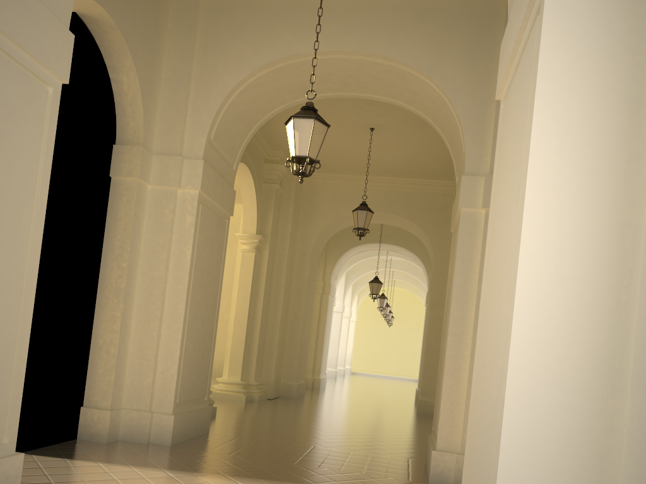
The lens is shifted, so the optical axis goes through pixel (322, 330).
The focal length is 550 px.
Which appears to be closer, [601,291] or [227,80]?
[601,291]

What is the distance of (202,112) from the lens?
7793mm

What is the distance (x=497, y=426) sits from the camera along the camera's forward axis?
281cm

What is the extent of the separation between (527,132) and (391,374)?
39.0 meters

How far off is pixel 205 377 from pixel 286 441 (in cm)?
165

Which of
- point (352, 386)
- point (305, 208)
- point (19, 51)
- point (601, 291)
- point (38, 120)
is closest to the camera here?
point (601, 291)

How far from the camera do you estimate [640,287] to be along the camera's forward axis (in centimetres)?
258

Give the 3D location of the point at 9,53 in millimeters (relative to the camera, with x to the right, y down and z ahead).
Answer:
(-2311, -2045, 4077)

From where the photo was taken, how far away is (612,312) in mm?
2617

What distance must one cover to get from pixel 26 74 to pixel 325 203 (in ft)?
40.2

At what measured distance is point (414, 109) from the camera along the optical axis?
8640 millimetres

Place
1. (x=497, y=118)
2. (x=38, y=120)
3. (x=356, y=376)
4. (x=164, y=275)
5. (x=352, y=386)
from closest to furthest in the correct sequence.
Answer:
1. (x=38, y=120)
2. (x=497, y=118)
3. (x=164, y=275)
4. (x=352, y=386)
5. (x=356, y=376)

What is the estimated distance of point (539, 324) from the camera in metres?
2.66

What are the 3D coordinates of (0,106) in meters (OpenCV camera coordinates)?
(-2.36, -1.64, 4.05)

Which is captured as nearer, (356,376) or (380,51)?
(380,51)

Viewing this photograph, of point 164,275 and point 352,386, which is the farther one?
point 352,386

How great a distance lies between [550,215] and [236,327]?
1199 cm

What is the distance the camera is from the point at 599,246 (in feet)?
8.66

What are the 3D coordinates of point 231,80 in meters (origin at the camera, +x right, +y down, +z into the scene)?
(-1.29, -3.51, 7.75)

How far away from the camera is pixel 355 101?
36.6 ft

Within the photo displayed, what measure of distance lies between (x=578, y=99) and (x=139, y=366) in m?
6.44

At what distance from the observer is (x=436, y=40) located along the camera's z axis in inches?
289

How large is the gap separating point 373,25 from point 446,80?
128 cm
